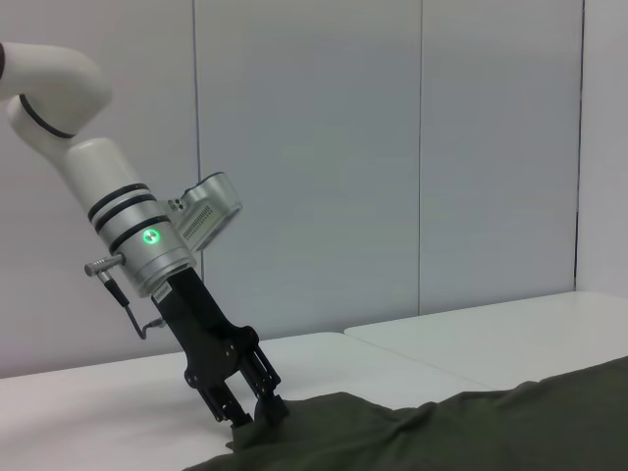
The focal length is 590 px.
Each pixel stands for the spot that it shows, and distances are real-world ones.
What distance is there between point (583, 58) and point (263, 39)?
716mm

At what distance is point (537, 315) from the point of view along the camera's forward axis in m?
1.045

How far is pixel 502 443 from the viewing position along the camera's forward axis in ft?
1.668

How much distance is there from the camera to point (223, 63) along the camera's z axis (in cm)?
85.7

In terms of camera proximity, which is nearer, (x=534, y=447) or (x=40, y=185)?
(x=534, y=447)

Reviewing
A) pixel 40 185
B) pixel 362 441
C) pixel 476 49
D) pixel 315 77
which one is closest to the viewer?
pixel 362 441

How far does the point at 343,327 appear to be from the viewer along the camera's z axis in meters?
1.002

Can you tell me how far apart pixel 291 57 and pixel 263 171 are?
0.586 feet

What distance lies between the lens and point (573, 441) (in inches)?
20.36

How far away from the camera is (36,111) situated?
1.709 feet

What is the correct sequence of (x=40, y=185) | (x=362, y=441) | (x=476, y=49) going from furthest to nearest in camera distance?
1. (x=476, y=49)
2. (x=40, y=185)
3. (x=362, y=441)

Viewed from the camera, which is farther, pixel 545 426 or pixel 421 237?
pixel 421 237

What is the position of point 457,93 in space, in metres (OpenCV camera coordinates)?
(0.248, -0.258, 1.076)

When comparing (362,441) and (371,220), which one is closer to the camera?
(362,441)

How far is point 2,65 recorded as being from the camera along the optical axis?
0.469 metres

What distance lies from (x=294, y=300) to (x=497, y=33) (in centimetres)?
62.2

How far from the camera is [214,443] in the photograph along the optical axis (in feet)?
1.764

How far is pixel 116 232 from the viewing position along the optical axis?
1.726 ft

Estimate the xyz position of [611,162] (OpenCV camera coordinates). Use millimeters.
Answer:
(580, -148, 1193)

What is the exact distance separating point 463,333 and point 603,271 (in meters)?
0.463

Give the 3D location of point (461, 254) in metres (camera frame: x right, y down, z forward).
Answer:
(0.267, 0.034, 1.121)

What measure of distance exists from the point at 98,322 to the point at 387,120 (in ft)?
1.817

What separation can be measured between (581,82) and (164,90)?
865mm
